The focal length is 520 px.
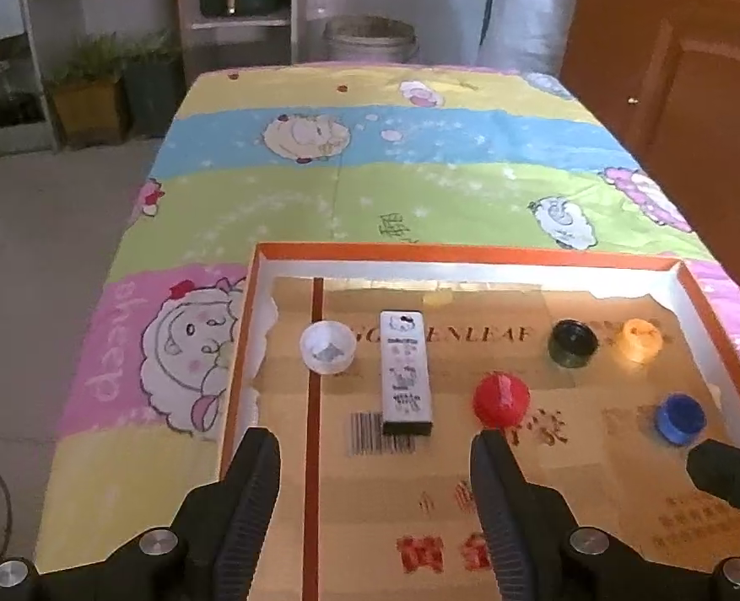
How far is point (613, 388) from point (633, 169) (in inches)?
12.29

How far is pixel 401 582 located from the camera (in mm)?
196

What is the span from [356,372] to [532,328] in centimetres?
11.6

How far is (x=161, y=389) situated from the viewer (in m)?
0.27

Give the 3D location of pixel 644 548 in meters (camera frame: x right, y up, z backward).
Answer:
(0.133, -0.120, -0.207)

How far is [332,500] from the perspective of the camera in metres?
0.23

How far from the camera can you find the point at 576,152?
0.50 metres

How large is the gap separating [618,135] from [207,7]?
1.23 metres

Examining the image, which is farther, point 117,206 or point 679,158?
point 117,206

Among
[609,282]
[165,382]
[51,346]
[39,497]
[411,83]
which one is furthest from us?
[51,346]

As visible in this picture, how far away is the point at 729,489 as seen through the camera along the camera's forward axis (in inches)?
5.34

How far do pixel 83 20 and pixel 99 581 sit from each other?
193.8cm

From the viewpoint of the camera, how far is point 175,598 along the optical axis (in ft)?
0.23

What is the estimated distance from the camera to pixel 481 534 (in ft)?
0.71

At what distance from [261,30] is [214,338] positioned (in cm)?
138.0

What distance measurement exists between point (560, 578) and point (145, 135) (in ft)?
5.78

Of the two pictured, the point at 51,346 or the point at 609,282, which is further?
the point at 51,346

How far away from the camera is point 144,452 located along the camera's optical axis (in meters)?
0.24

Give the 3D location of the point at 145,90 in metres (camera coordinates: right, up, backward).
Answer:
(-0.702, 0.656, -1.427)

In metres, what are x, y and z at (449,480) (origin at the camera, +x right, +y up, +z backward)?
(0.038, -0.088, -0.241)

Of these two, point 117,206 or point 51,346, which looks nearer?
point 51,346

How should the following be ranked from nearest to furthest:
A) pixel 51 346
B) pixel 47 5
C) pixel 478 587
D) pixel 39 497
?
1. pixel 478 587
2. pixel 39 497
3. pixel 51 346
4. pixel 47 5

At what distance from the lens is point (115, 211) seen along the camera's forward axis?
4.217 feet
